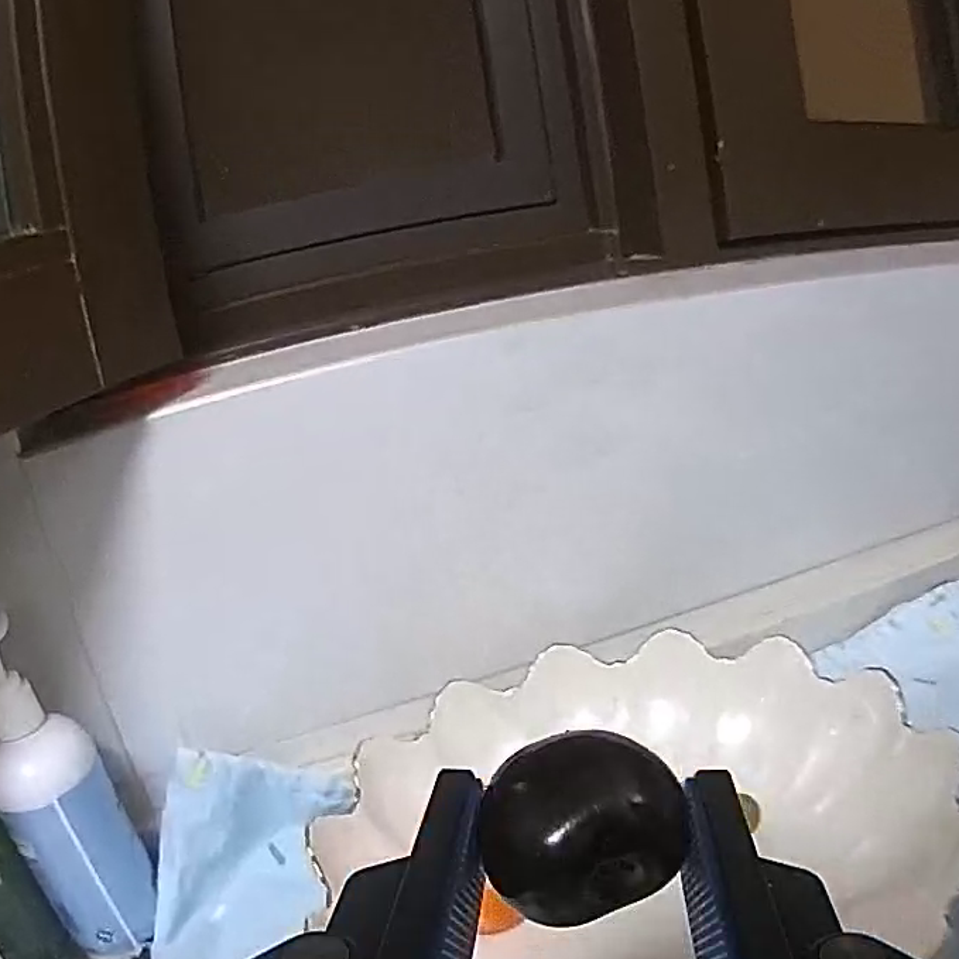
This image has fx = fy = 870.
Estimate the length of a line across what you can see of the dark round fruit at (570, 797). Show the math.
Physical span: about 2.5 cm
Endpoints: (547, 738), (615, 908)
Span in the image = sqrt((615 - 547)^2 + (908 - 738)^2) = 183 px
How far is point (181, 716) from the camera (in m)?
0.417
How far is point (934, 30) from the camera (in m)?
0.538
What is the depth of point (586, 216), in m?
0.560
